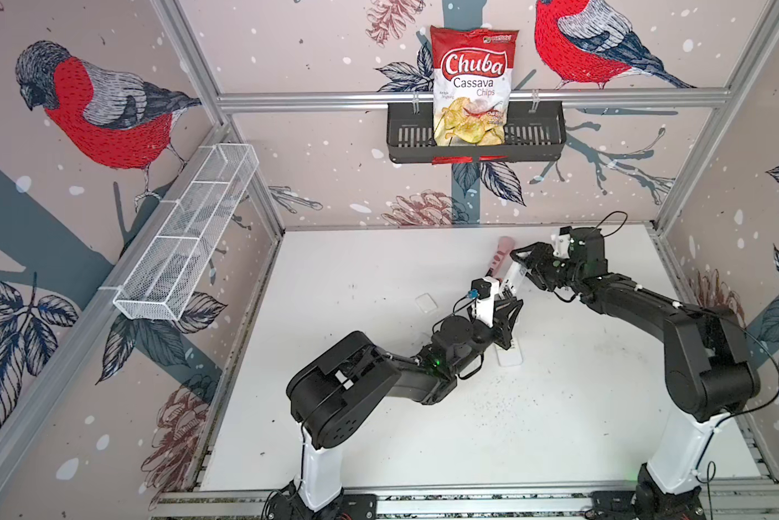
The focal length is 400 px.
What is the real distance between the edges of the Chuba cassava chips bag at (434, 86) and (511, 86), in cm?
16.5
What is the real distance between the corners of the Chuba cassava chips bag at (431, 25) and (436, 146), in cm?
24.0
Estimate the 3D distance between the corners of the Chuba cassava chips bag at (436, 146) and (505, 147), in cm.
15.8
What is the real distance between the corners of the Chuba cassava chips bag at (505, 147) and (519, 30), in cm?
23.7
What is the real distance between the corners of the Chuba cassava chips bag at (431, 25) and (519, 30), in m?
0.19
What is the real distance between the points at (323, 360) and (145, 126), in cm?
61.6
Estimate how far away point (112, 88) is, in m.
0.69
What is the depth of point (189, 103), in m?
0.89
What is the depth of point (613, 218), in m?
0.74
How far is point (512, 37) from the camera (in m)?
0.85
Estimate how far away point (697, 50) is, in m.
0.89
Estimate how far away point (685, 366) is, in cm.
51.5
